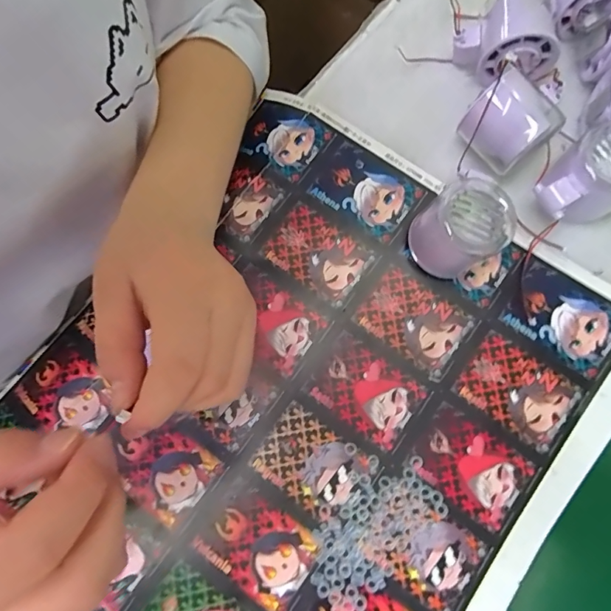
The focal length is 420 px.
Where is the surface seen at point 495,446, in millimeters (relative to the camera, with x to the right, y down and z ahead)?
(140, 104, 306)

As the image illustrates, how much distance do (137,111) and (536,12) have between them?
1.019 ft

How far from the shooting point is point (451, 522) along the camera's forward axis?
0.295m

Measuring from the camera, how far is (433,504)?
29.7 centimetres

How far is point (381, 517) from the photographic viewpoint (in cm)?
29.6

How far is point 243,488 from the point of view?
30.3 cm

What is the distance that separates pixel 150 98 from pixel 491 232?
230 mm

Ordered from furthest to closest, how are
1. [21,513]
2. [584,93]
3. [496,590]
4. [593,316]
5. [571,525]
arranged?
[571,525] → [584,93] → [593,316] → [496,590] → [21,513]

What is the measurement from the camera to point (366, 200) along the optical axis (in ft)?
1.131

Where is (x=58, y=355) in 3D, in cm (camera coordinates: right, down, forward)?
(-19.4, 3.9, 32.6)

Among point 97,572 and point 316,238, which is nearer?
point 97,572

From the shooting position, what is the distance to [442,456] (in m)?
0.306

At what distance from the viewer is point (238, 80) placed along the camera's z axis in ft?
1.028

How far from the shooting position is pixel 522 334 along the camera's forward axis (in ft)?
1.046

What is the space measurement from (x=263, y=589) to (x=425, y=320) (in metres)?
0.225

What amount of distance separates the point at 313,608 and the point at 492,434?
0.577 ft

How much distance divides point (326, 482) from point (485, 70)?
35.9cm

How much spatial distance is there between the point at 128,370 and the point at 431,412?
0.223 metres

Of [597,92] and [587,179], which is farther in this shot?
[597,92]

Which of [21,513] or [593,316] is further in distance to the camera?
[593,316]

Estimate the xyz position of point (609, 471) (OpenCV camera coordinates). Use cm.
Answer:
(68.5, 37.3, 93.6)

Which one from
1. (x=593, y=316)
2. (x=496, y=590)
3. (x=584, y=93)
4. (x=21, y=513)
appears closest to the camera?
(x=21, y=513)

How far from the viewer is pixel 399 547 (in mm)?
293
